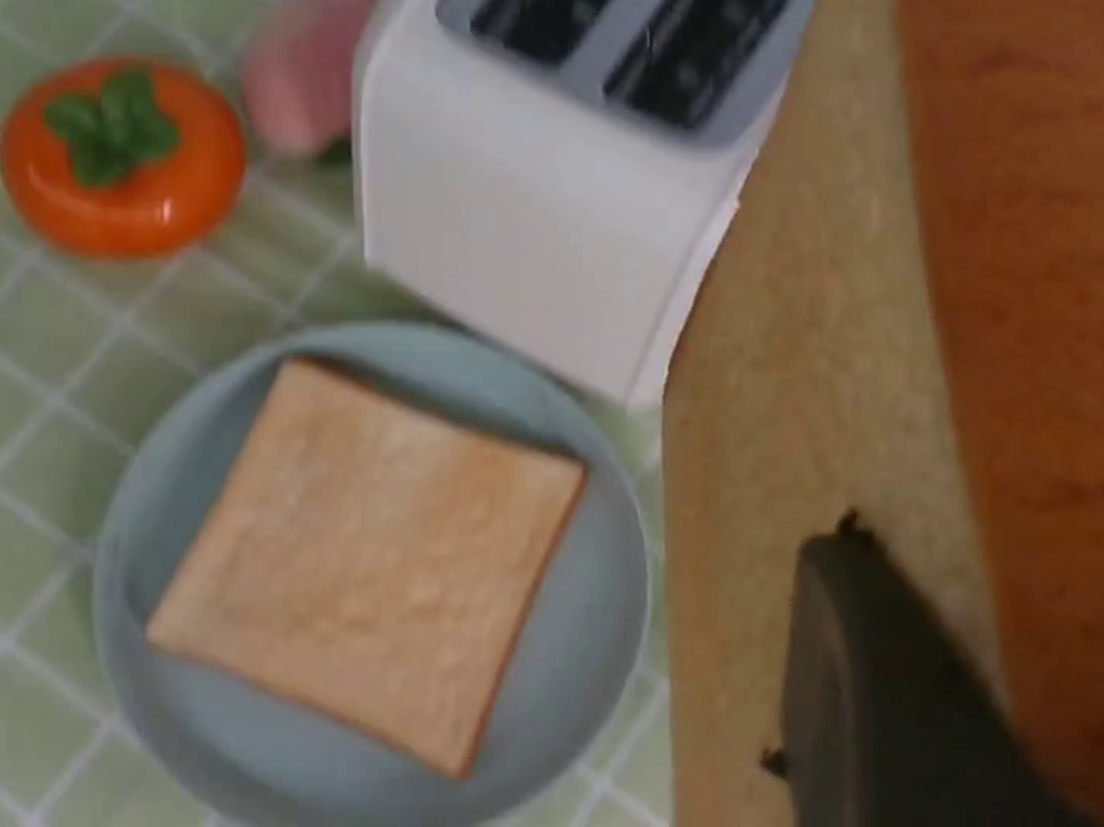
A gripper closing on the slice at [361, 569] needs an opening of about 11.0 centimetres.
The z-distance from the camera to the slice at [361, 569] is 45.9 centimetres.
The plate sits 46.4 centimetres from the camera.
